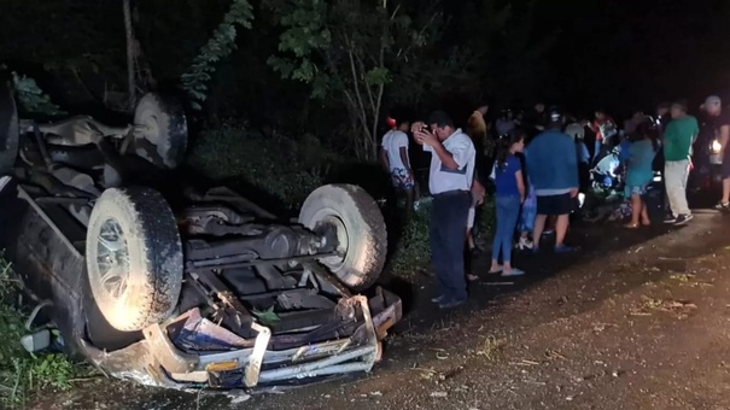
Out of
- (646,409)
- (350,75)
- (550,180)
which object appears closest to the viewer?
(646,409)

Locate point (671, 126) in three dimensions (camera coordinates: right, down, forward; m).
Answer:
(3.95, -1.02, 10.74)

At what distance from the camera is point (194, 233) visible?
6020 mm

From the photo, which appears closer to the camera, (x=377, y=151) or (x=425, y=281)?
(x=425, y=281)

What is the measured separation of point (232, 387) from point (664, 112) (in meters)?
10.2

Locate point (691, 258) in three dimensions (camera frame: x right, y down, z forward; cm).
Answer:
(344, 56, 877)

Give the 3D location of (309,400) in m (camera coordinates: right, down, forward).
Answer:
(-0.35, 1.24, 5.26)

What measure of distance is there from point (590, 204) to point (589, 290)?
15.3 feet

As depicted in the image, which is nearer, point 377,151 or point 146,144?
point 146,144

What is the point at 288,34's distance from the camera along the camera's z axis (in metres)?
11.2

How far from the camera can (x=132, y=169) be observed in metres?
6.98

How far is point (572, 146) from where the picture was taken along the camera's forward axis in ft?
28.9

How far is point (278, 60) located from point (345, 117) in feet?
7.59

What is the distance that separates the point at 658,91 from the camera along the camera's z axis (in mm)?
25797

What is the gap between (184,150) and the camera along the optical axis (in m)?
7.57

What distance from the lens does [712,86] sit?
26234 millimetres

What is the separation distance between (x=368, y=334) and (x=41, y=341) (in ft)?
7.51

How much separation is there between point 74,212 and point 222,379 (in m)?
1.97

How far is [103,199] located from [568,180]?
535 centimetres

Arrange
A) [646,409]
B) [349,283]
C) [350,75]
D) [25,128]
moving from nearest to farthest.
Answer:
1. [646,409]
2. [349,283]
3. [25,128]
4. [350,75]

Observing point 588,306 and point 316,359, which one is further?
point 588,306

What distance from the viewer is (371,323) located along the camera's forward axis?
5391 millimetres

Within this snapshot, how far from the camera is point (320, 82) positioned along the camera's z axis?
1182cm
